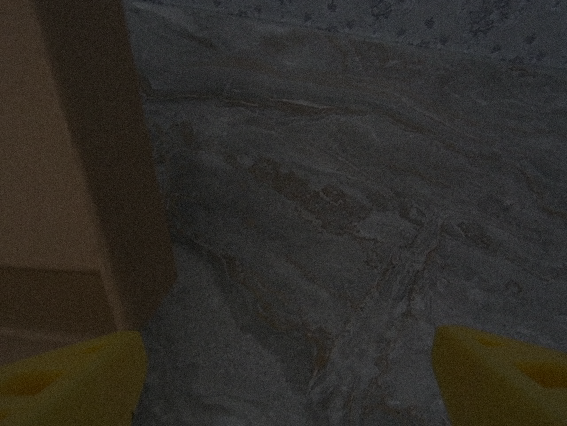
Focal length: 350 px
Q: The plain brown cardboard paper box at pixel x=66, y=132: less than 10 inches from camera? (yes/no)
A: yes
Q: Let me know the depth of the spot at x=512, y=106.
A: roughly 14.8 inches
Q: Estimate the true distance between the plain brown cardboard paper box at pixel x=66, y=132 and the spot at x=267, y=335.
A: roughly 8.2 inches
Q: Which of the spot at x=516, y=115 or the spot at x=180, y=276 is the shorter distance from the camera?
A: the spot at x=180, y=276
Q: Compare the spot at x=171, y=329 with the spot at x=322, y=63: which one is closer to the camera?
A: the spot at x=171, y=329
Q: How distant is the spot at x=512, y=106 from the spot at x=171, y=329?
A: roughly 16.2 inches
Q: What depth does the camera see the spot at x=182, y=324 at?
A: roughly 11.0 inches
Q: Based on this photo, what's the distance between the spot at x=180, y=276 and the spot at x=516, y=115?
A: roughly 15.1 inches
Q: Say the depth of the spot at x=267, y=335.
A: roughly 11.0 inches
